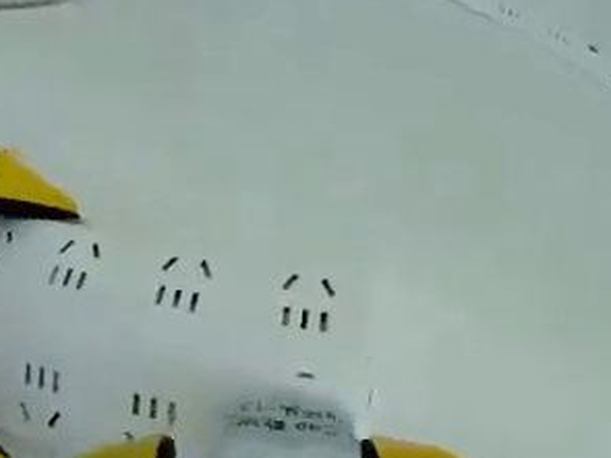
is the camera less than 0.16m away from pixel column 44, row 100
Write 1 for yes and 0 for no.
0

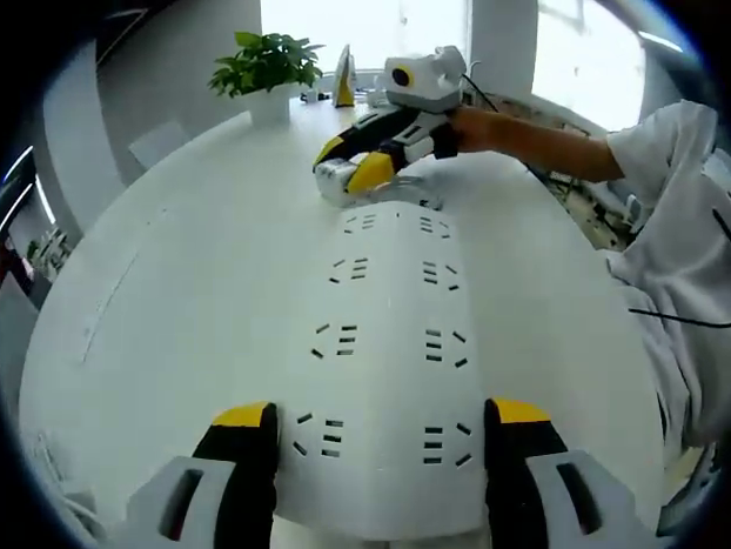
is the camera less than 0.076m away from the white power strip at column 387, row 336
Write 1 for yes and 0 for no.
0

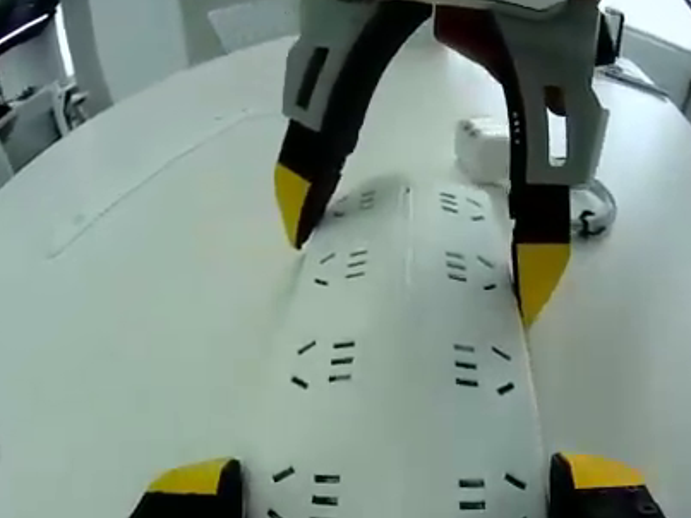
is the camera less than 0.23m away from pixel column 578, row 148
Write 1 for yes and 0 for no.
1

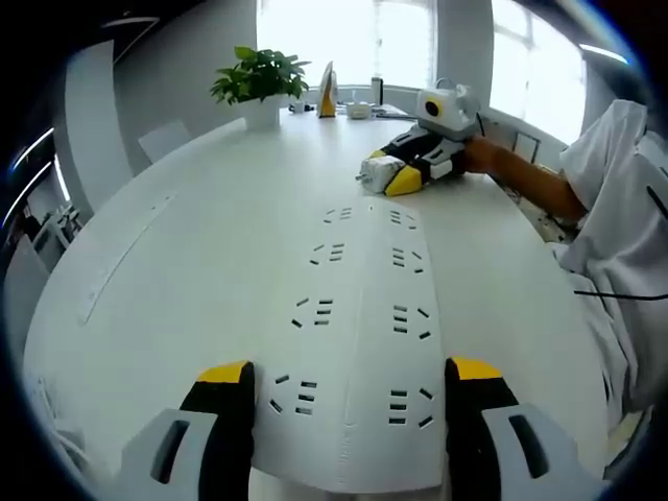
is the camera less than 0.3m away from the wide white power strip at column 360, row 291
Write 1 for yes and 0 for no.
1

